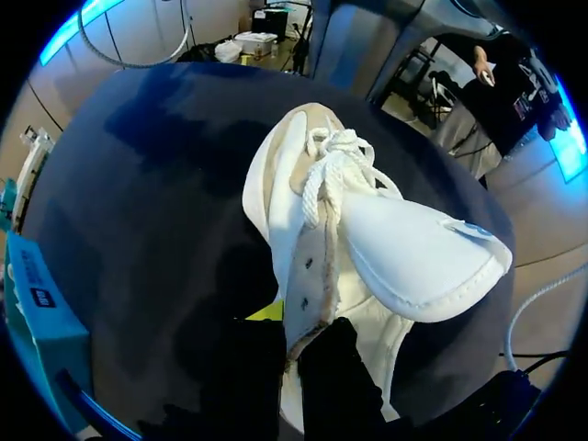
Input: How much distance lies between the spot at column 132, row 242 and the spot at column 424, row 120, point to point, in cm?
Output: 246.9 cm
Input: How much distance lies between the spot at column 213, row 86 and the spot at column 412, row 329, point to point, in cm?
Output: 57.5 cm
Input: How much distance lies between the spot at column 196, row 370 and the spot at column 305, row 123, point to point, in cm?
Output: 30.2 cm
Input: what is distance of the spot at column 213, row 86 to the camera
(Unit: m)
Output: 0.307 m
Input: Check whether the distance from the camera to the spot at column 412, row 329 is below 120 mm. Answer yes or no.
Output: no
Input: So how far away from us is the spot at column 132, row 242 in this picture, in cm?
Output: 20.9 cm
